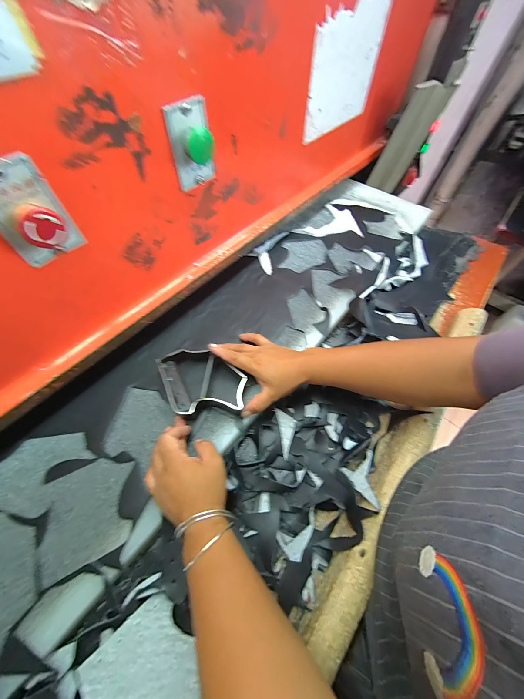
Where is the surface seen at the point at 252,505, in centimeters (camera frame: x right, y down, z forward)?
(-1.4, 22.0, 35.2)

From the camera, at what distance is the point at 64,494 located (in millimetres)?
330

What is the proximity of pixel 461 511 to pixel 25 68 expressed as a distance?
455mm

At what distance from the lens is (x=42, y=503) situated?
325 mm

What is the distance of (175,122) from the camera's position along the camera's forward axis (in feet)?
0.97

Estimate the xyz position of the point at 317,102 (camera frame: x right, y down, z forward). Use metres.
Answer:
(0.104, -0.462, 0.467)

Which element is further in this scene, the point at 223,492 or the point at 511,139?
the point at 511,139

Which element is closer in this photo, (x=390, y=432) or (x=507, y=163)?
(x=390, y=432)

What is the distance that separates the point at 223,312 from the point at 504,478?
0.43m

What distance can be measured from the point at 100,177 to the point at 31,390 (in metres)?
0.28

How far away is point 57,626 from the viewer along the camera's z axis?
267mm

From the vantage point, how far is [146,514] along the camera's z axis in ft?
1.06

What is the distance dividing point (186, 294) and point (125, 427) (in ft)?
0.79

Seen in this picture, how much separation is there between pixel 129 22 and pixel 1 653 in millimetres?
623

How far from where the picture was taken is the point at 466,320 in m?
0.47

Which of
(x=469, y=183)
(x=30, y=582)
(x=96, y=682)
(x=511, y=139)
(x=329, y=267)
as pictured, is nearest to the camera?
(x=96, y=682)

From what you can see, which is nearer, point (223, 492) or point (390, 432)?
point (223, 492)

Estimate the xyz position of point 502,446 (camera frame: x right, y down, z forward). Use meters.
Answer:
(0.170, 0.069, 0.176)

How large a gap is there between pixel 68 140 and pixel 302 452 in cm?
46.0

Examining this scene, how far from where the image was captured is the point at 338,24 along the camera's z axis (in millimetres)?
403

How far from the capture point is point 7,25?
0.585 ft

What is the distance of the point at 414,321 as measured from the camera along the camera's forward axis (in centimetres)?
50.2

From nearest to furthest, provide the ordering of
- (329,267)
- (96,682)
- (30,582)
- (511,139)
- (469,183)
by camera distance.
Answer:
(96,682)
(30,582)
(329,267)
(511,139)
(469,183)
